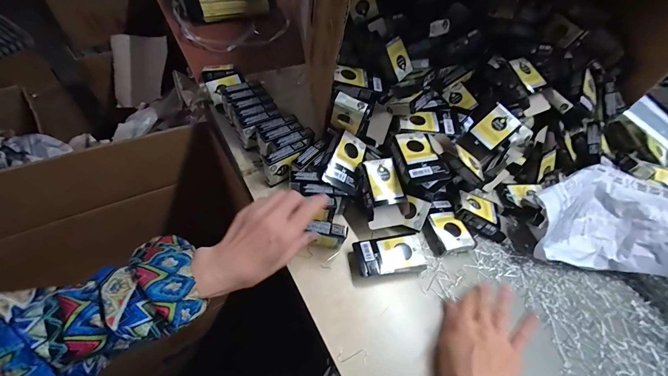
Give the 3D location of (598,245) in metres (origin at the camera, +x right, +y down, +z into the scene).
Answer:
(0.405, 0.088, 0.466)

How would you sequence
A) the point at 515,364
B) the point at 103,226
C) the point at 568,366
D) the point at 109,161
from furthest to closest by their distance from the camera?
the point at 103,226 > the point at 109,161 > the point at 568,366 > the point at 515,364

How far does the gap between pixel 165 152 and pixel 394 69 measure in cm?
49.5

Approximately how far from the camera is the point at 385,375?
0.356 metres

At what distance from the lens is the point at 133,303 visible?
0.277 m

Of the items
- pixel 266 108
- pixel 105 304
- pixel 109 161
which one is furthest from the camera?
pixel 109 161

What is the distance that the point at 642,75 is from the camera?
573mm

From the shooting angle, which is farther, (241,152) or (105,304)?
(241,152)

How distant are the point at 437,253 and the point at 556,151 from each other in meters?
0.313

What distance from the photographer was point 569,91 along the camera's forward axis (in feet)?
1.826

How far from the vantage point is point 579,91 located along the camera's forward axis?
54.6cm

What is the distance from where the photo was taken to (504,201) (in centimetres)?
53.1

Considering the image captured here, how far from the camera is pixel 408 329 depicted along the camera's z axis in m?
0.391

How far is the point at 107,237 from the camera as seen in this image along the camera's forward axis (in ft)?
2.317

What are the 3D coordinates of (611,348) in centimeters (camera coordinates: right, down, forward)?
(37.3, 21.6, 40.8)

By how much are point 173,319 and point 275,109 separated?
1.183 feet

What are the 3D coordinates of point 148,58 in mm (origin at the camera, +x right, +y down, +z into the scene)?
(-643, -447, 1050)

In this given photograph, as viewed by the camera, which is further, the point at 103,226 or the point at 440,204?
the point at 103,226

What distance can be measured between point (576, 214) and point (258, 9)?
84.4 centimetres

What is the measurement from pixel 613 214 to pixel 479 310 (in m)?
0.296

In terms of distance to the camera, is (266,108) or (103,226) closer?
(266,108)

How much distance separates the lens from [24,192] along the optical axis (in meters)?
0.545

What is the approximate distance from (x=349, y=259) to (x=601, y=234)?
1.307 ft
